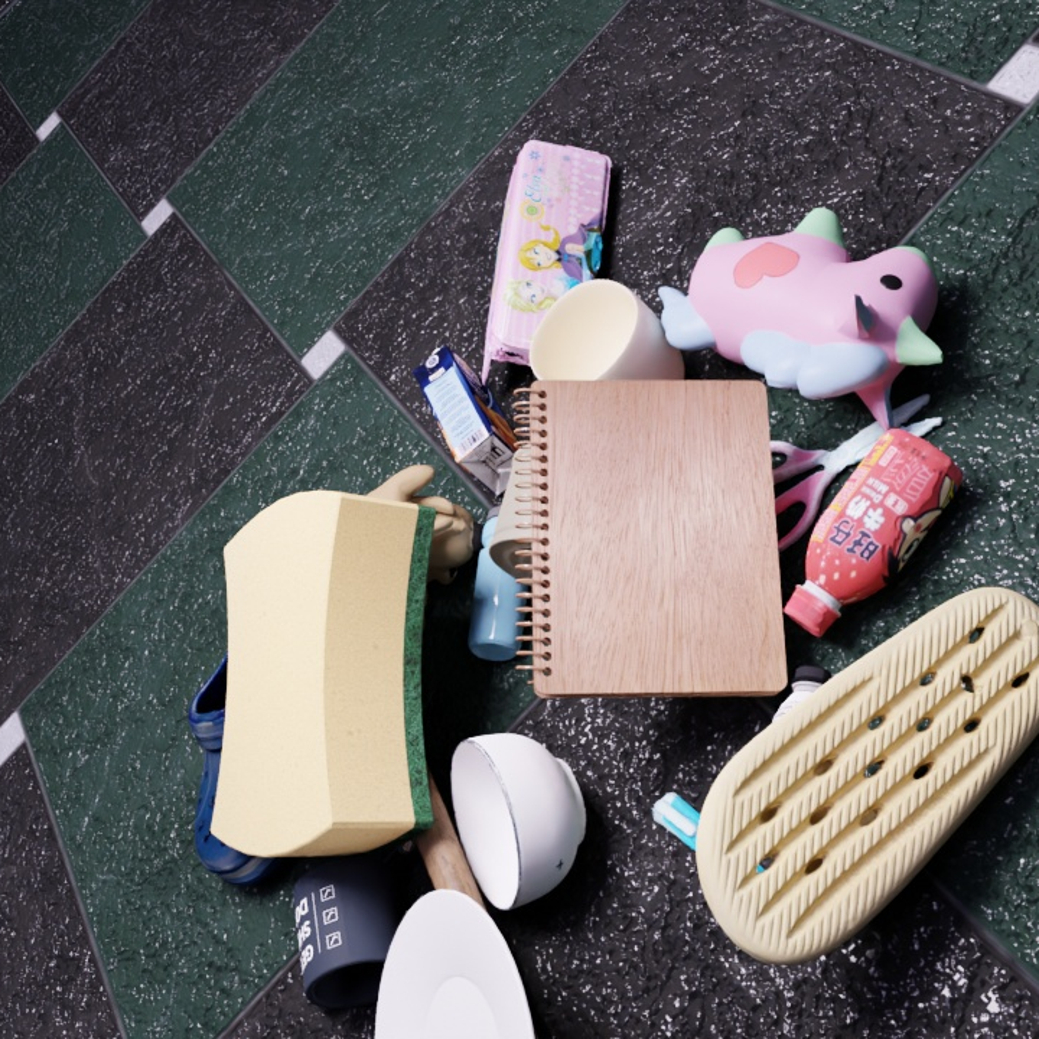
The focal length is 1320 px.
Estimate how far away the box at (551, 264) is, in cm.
117.4
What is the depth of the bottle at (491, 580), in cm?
102.2
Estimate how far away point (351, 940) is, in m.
0.89
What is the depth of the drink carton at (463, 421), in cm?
111.1
